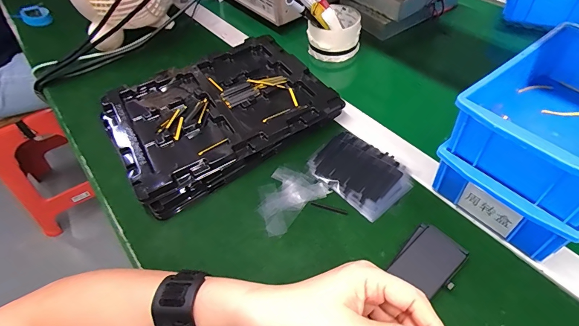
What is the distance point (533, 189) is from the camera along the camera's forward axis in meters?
0.282

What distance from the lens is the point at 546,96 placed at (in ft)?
1.238

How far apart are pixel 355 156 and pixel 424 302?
0.206 metres

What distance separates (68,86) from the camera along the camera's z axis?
0.548 m

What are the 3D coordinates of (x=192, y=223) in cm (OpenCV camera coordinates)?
(-10.6, 6.7, 37.6)

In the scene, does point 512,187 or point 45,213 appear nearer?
point 512,187

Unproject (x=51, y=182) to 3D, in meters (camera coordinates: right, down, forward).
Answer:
(-1.009, 0.082, 1.448)

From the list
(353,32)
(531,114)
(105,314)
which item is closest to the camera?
(105,314)

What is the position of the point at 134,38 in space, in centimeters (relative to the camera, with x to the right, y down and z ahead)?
(-27.0, -21.7, 59.5)

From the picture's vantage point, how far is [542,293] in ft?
1.009

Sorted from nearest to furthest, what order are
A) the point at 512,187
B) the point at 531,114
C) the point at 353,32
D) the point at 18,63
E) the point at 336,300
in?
the point at 336,300
the point at 512,187
the point at 531,114
the point at 353,32
the point at 18,63

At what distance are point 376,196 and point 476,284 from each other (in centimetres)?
12.3

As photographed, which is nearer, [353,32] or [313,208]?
[313,208]

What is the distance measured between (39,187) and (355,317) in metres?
1.485

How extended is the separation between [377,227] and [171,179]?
228mm

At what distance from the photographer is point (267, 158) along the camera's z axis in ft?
1.391

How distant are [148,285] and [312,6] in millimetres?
412

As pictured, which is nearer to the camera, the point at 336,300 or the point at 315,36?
the point at 336,300

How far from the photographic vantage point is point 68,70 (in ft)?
1.798

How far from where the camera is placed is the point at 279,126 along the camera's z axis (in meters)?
0.425

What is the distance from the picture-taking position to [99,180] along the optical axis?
0.420 meters

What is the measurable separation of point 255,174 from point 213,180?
0.166 feet

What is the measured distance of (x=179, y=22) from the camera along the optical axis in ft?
2.045
